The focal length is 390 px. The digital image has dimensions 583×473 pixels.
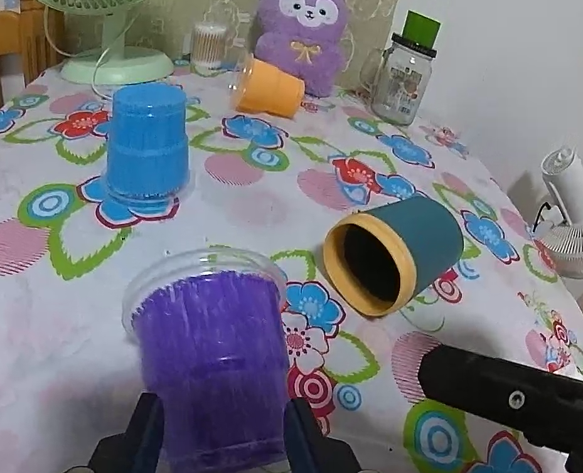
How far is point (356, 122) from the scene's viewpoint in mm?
539

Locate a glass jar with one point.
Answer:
(405,71)

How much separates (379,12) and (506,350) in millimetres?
592

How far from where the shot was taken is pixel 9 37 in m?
0.478

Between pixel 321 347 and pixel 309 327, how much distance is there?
1.6 cm

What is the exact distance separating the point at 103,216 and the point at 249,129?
216mm

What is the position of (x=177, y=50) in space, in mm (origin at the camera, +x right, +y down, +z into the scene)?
(-183, -339, 609)

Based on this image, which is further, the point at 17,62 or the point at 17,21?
the point at 17,62

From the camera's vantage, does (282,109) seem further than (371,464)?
Yes

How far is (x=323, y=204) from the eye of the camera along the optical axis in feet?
1.115

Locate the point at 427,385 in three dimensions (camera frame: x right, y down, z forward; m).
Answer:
(0.048, 0.048, 0.119)

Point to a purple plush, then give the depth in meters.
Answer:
(307, 27), 0.527 meters

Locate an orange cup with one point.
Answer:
(270,86)

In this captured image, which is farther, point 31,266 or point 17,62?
point 17,62

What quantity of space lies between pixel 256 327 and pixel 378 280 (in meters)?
0.152

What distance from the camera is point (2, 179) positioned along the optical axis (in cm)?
26.5

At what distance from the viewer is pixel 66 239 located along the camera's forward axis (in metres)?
0.231

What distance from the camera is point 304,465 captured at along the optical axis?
8.5cm

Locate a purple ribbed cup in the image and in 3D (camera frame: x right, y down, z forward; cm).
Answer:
(213, 362), at (-2.7, 4.4, 12.8)

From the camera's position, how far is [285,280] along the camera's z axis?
0.256 meters

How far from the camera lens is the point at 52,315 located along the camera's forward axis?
0.185m

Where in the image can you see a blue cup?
(145, 149)
